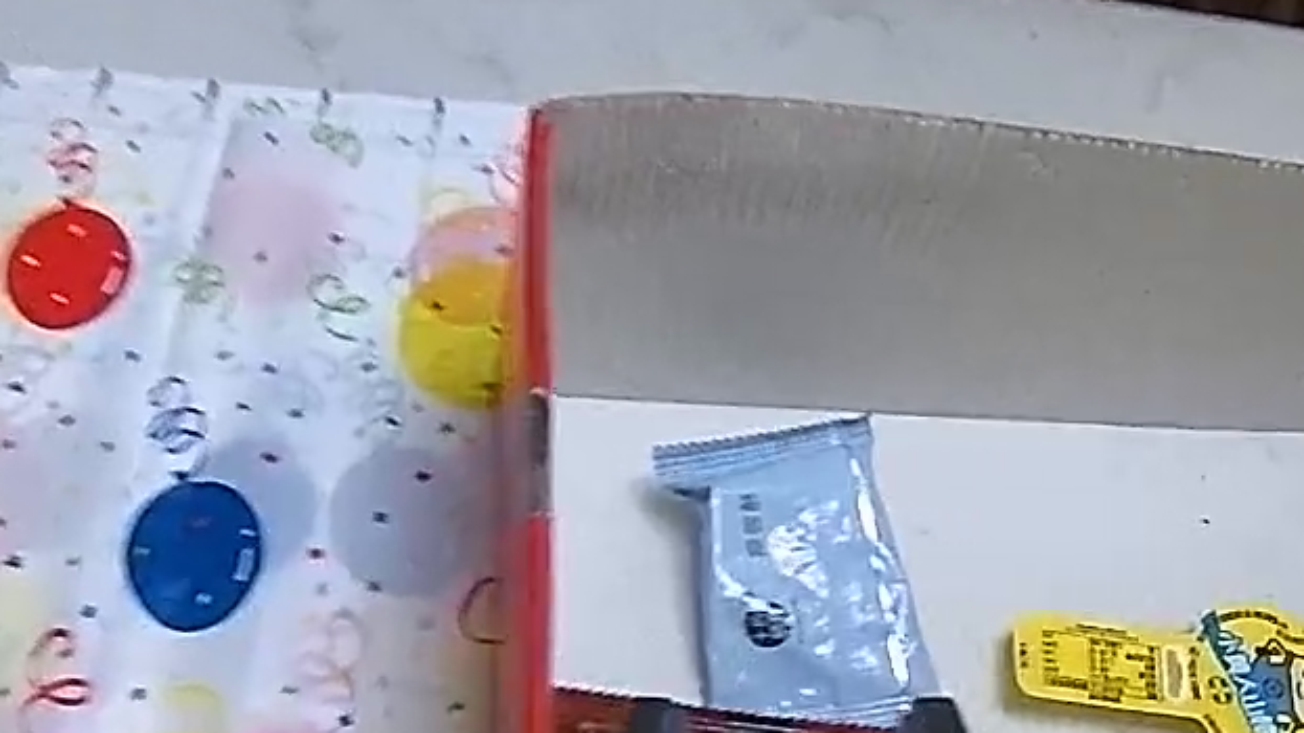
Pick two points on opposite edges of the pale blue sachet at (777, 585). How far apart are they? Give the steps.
Physical span: about 5.6 cm
Edges: (693, 601), (901, 562)
Span in the image = sqrt((901 - 693)^2 + (601 - 562)^2) = 212 px
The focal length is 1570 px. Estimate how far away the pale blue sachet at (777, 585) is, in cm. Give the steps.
Distance from the camera = focal length * physical span / span in the image = 1570 * 5.6 / 212 = 41.5 cm
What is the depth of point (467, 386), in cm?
44.0
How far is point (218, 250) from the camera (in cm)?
45.1
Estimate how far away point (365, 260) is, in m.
0.46
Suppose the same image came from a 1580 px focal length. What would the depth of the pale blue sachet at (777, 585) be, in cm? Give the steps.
Distance from the camera = focal length * physical span / span in the image = 1580 * 5.6 / 212 = 41.7 cm
